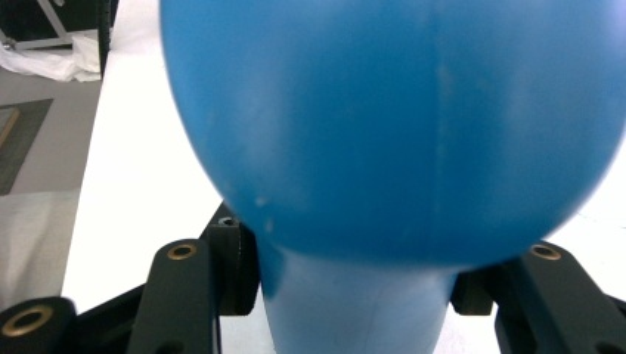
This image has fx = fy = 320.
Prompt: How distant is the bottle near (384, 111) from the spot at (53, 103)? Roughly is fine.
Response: It's about 184 cm.

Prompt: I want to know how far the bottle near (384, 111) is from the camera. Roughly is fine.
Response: The camera is 4 cm from the bottle near (384, 111).

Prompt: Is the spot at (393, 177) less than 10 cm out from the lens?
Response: Yes.

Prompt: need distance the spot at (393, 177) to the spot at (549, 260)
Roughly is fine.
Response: Just about 5 cm.

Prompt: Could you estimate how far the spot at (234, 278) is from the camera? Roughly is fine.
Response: Roughly 8 cm from the viewpoint.

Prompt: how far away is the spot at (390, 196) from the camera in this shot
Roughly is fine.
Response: Somewhere near 4 cm.

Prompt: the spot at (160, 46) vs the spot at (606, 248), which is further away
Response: I'd go with the spot at (160, 46).

